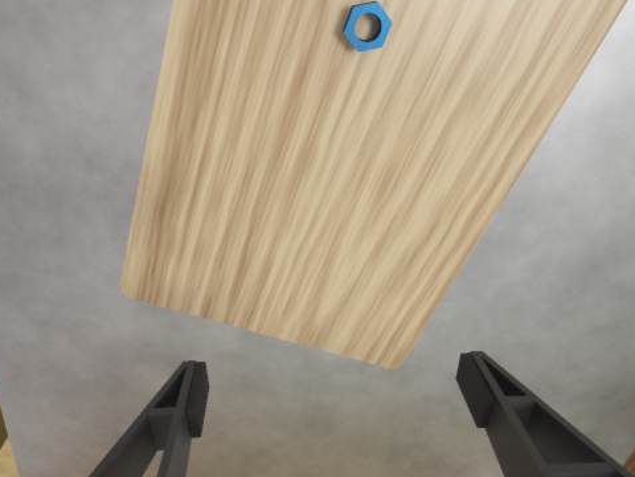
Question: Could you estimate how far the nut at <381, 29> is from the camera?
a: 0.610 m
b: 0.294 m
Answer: b

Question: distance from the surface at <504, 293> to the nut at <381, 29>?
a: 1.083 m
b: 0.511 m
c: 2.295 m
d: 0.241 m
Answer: d

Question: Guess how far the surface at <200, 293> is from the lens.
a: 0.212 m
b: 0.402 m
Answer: b

